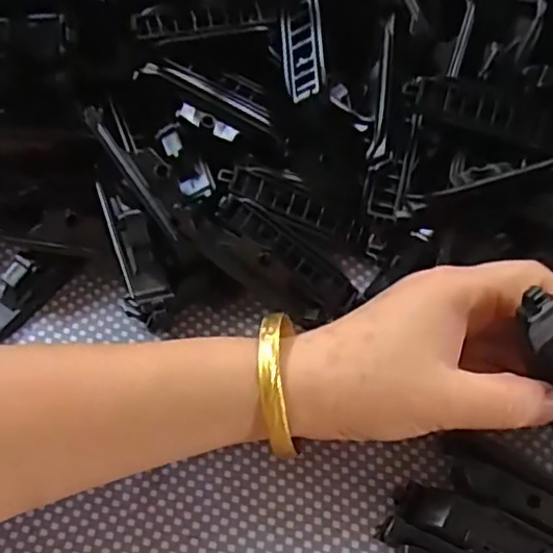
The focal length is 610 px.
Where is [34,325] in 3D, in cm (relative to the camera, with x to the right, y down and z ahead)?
(-11.3, 2.4, 28.4)

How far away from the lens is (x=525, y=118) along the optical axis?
304 mm

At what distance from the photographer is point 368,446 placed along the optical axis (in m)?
0.259

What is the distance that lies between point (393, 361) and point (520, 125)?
15.0 cm

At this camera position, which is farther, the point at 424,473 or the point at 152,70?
the point at 152,70

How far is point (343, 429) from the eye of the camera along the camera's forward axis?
22.2 centimetres

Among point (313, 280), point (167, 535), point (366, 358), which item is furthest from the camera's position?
point (313, 280)

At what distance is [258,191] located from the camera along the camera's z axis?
0.969 feet

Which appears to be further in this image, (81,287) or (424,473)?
(81,287)

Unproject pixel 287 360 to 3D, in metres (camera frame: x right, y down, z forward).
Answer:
(0.004, 0.032, 0.224)

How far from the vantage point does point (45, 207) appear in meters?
0.282

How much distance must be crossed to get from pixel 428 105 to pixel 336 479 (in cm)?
17.3

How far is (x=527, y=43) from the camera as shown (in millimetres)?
313

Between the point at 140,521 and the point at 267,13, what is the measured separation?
24.2 centimetres

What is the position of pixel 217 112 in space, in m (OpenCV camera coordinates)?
(-0.028, -0.073, 0.301)

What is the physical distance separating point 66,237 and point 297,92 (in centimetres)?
12.2

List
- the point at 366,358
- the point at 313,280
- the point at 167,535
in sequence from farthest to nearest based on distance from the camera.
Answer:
the point at 313,280 > the point at 167,535 > the point at 366,358

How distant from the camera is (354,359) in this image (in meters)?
0.218

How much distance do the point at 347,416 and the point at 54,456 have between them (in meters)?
0.117

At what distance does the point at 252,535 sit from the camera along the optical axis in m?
0.238

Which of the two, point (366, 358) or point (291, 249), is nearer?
point (366, 358)

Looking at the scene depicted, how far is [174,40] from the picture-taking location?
0.309 meters

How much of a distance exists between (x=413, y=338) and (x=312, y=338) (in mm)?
38
